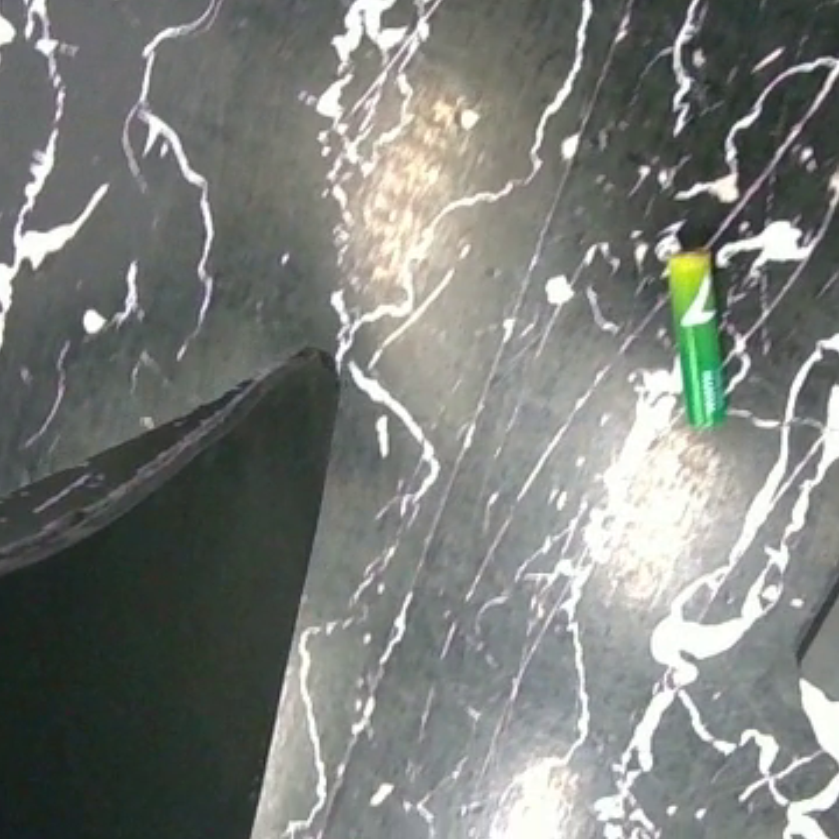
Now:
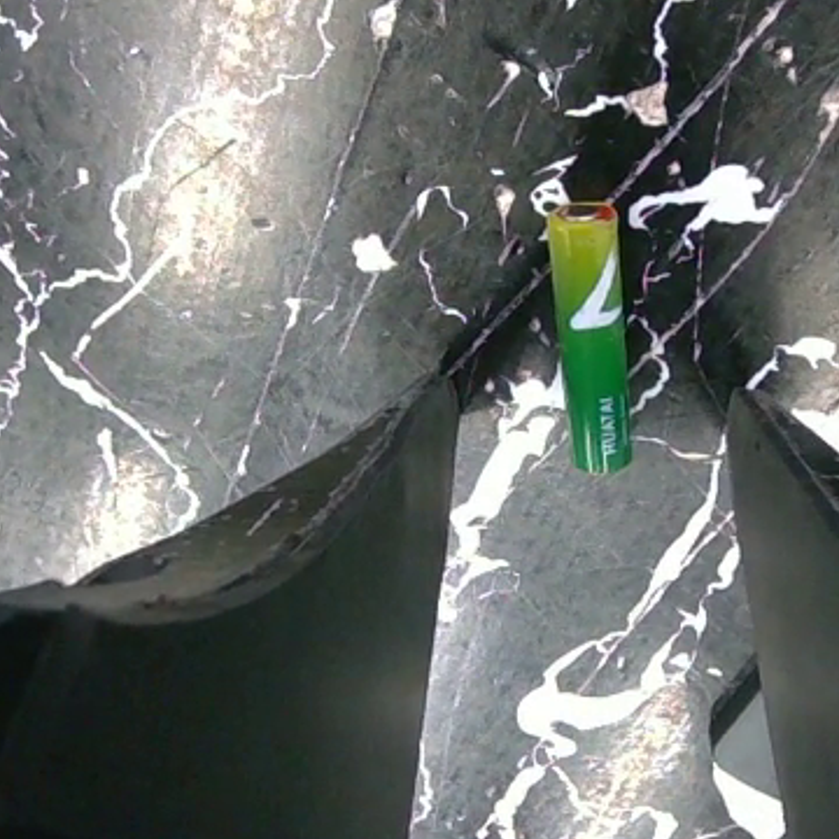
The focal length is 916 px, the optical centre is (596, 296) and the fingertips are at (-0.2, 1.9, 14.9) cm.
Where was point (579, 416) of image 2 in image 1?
[690, 386]
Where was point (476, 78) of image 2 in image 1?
[623, 177]
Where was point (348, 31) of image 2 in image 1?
[549, 154]
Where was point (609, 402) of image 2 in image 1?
[709, 374]
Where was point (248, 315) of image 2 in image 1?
[480, 333]
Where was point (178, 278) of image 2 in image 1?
[439, 310]
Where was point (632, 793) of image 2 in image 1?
[741, 717]
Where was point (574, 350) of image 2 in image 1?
[685, 342]
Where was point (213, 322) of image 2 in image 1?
[458, 339]
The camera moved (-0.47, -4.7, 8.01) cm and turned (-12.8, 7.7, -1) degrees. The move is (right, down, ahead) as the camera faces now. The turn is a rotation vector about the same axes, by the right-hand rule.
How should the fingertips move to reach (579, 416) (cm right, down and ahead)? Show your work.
Same point in image 1: (690, 386)
Lens distortion: small
Without the rotation = (690, 386) rotated by (12.8, -7.7, 1) degrees = (566, 181)
Disparity in y = 181 - 416 = -235 px
Pixels from centre = 181 - 296 = -115 px
Depth = (focal length · move down - pixels from centre · move ahead) / disparity = (916 · (-4.7) - (-115) · 8.01) / (-235) = (-4305.2 - (-921.15)) / (-235) = -3384.05 / (-235) = 14.4 cm
Right of the camera = (x - centre x) · depth / focal length = (579 - 596) · 14.4 / 916 = -0.3 cm
Down from the camera = (y - centre y) · depth / focal length = (416 - 296) · 14.4 / 916 = 1.9 cm
Offset = (right, down, depth) - fingertips = (-0.3, 1.9, 14.4) - (-0.2, 1.9, 14.9) = (-0.1, 0.0, -0.5) cm
Between the fingers? yes
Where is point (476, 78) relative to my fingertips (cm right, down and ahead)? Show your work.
Same point in image 1: (623, 177)
Lens distortion: small
Without the rotation = (623, 177) rotated by (12.8, -7.7, 1) degrees = (501, -43)
Disparity in y = -43 - 78 = -121 px
Pixels from centre = -43 - 296 = -339 px
Depth = (focal length · move down - pixels from centre · move ahead) / disparity = (916 · (-4.7) - (-339) · 8.01) / (-121) = (-4305.2 - (-2715.39)) / (-121) = -1589.81 / (-121) = 13.1 cm
Right of the camera = (x - centre x) · depth / focal length = (476 - 596) · 13.1 / 916 = -1.7 cm
Down from the camera = (y - centre y) · depth / focal length = (78 - 296) · 13.1 / 916 = -3.1 cm
Offset = (right, down, depth) - fingertips = (-1.7, -3.1, 13.1) - (-0.2, 1.9, 14.9) = (-1.5, -5.0, -1.8) cm
Between the fingers? no
